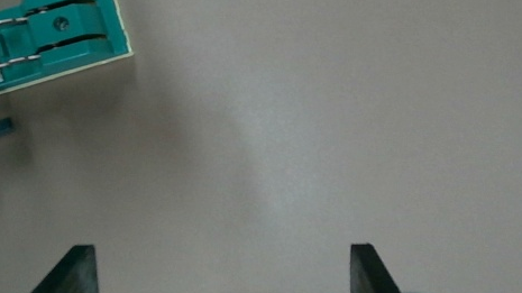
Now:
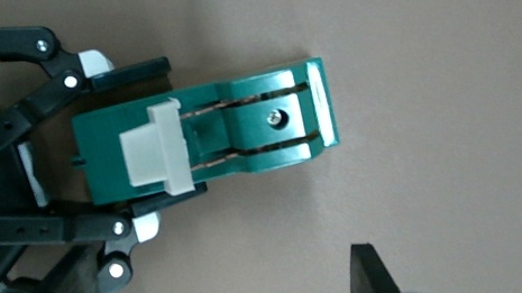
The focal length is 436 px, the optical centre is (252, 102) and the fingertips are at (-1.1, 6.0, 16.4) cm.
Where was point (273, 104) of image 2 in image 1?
[56, 12]
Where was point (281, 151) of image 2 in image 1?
[65, 47]
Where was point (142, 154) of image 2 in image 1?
out of view
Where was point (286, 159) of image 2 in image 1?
[69, 53]
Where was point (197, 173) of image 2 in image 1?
[6, 71]
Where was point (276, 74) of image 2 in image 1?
out of view
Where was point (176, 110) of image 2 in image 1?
out of view
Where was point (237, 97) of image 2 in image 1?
[28, 8]
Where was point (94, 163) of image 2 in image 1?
out of view
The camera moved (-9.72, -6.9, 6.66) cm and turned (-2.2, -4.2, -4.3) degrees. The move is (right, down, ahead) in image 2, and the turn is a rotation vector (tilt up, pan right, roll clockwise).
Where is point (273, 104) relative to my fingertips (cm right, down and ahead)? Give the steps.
Match in image 1: (56, 12)
Lens distortion: small
Corrected for the turn = (56, 12) rotated by (2.2, 4.2, 4.3) degrees = (99, -16)
Shift in x = 99 - 273 = -174 px
Pixels from centre = 99 - 252 = -153 px
Depth = (focal length · move right - pixels from centre · move ahead) / shift = (436 · (-9.72) - (-153) · 6.66) / (-174) = (-4237.92 - (-1018.98)) / (-174) = -3218.94 / (-174) = 18.5 cm
Right of the camera = (x - centre x) · depth / focal length = (273 - 252) · 18.5 / 436 = 0.9 cm
Down from the camera = (y - centre y) · depth / focal length = (104 - 102) · 18.5 / 436 = 0.1 cm
Offset = (right, down, depth) - fingertips = (0.9, 0.1, 18.5) - (-1.1, 6.0, 16.4) = (2.0, -5.9, 2.1) cm
Would closing now pinch that exact spot? no
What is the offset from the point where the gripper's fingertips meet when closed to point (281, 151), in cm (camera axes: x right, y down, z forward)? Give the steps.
Match in image 1: (65, 47)
Lens distortion: small
Corrected for the turn = (65, 47) rotated by (2.2, 4.2, 4.3) degrees = (106, 19)
Shift in x = 106 - 281 = -175 px
Pixels from centre = 106 - 252 = -146 px
Depth = (focal length · move right - pixels from centre · move ahead) / shift = (436 · (-9.72) - (-146) · 6.66) / (-175) = (-4237.92 - (-972.36)) / (-175) = -3265.56 / (-175) = 18.7 cm
Right of the camera = (x - centre x) · depth / focal length = (281 - 252) · 18.7 / 436 = 1.2 cm
Down from the camera = (y - centre y) · depth / focal length = (151 - 102) · 18.7 / 436 = 2.1 cm
Offset = (right, down, depth) - fingertips = (1.2, 2.1, 18.7) - (-1.1, 6.0, 16.4) = (2.3, -3.9, 2.3) cm
Would closing now pinch that exact spot? no
